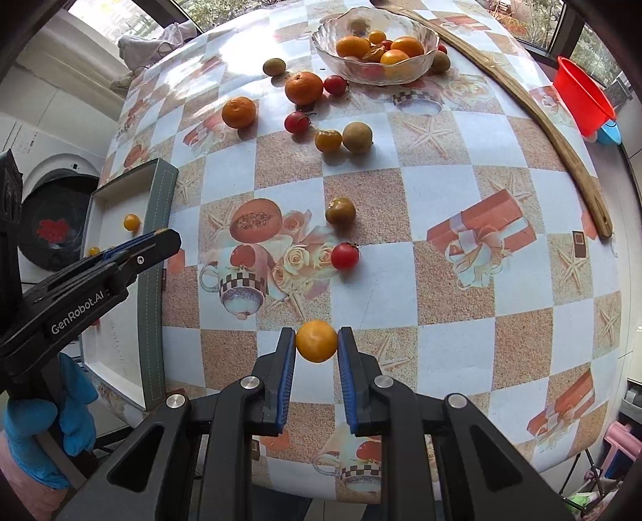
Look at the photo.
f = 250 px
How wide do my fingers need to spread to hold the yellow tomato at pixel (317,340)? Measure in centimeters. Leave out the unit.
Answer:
2.0
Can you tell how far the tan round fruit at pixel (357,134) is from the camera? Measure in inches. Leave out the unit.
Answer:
6.6
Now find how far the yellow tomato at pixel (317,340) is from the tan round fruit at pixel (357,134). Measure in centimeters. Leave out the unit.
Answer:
15.4
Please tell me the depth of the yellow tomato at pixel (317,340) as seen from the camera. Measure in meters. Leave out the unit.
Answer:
0.111
